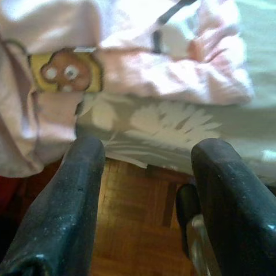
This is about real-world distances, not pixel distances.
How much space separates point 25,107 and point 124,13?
148 millimetres

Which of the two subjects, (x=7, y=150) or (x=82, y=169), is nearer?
(x=82, y=169)

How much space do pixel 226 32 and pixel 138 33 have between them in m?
0.09

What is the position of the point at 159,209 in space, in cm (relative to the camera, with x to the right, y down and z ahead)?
(6.3, 21.6, 70.9)

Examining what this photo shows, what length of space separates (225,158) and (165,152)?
0.745ft

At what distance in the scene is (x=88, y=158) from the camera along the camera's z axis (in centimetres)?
7.7

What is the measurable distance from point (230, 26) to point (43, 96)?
0.697 ft

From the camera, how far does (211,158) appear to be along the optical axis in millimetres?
86

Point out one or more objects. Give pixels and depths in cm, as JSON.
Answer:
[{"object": "wooden floor", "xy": [130, 218], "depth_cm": 71.7}]

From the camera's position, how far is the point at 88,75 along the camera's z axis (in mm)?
249

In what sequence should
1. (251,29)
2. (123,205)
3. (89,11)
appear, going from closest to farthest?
(89,11), (251,29), (123,205)

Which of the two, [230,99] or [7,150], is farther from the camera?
[7,150]

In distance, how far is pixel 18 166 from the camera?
0.32m

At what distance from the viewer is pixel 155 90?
0.779 ft

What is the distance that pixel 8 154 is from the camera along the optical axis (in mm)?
295

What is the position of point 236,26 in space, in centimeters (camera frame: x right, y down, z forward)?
(9.9, -11.3, 24.0)

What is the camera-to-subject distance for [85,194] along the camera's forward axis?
0.06 metres

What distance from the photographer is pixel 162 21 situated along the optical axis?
0.758 feet
